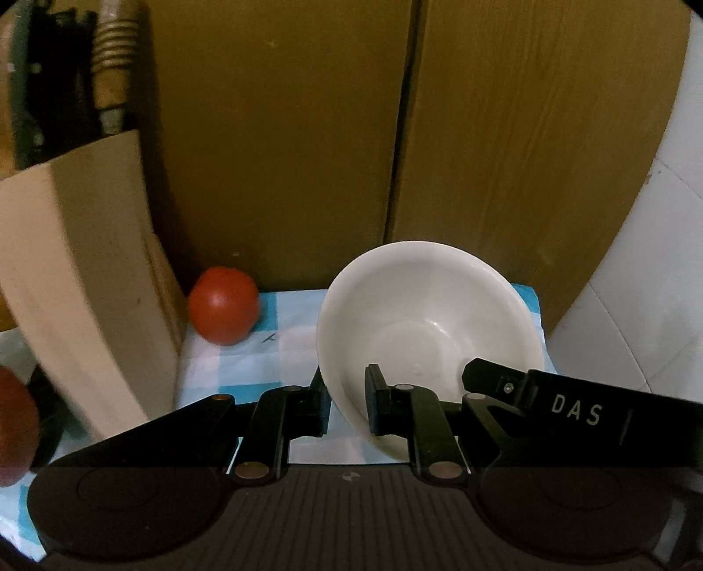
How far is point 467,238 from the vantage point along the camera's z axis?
32.5 cm

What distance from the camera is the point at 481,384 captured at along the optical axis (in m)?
0.153

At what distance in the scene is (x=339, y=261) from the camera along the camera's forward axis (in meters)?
0.327

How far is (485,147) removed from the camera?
0.817ft

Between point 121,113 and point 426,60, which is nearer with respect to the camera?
point 121,113

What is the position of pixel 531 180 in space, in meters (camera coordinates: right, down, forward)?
(0.180, -0.116, 0.279)

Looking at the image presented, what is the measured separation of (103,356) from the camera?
0.486ft

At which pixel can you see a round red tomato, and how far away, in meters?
(222, 305), 0.255 meters

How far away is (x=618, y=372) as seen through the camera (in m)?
0.377

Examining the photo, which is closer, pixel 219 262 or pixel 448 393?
pixel 448 393

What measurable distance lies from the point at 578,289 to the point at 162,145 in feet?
1.883

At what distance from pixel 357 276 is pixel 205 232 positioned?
0.185 metres

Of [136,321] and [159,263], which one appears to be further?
[159,263]

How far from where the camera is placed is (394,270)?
0.168 m

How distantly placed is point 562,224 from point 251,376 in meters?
0.375

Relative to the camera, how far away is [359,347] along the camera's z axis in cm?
16.6

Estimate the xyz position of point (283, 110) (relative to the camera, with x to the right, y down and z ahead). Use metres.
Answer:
(-0.050, -0.137, 0.211)

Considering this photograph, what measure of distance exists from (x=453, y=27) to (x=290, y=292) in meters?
0.286

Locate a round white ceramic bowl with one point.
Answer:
(421,316)
